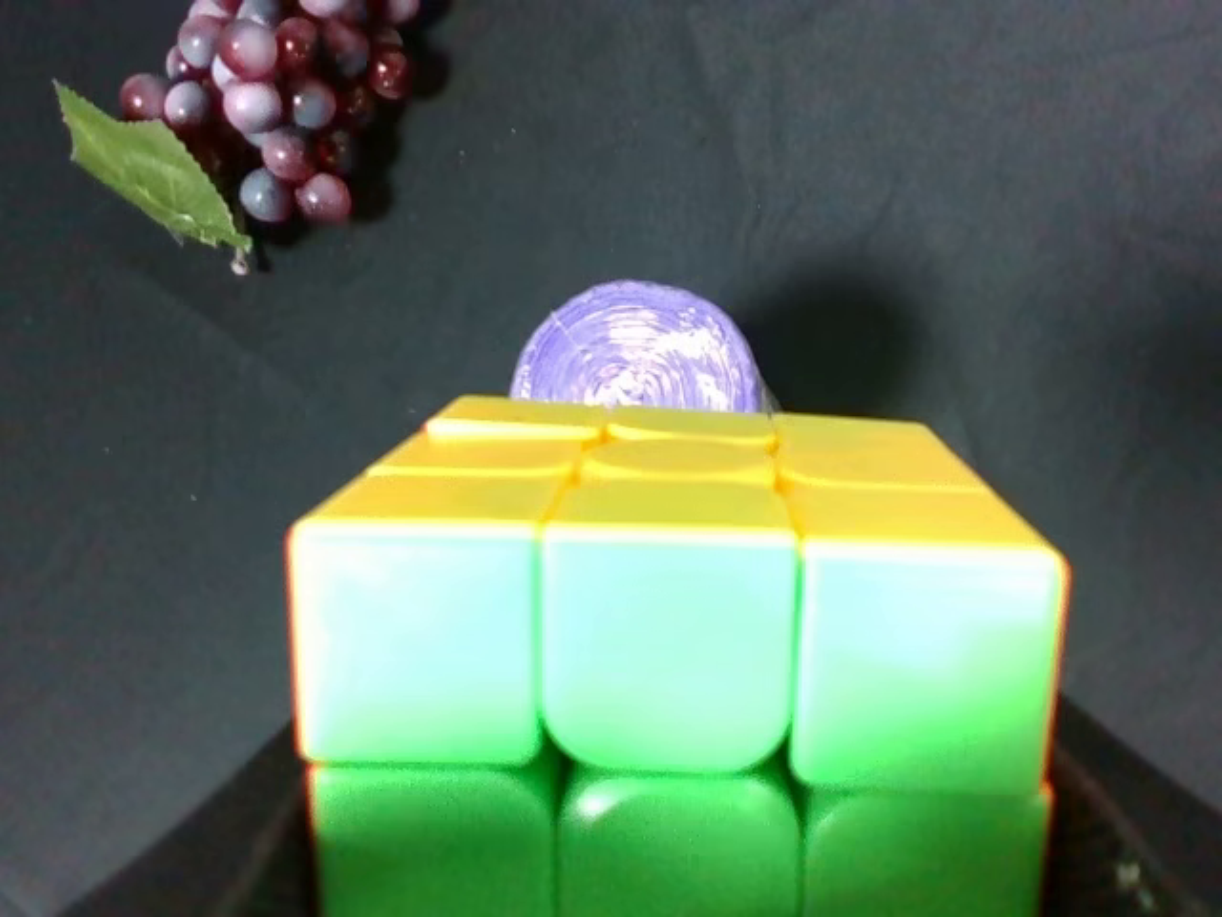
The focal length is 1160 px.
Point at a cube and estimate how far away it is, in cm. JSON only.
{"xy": [669, 577], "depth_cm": 8.3}
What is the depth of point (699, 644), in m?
0.084
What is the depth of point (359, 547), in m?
0.085
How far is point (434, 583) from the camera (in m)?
0.085
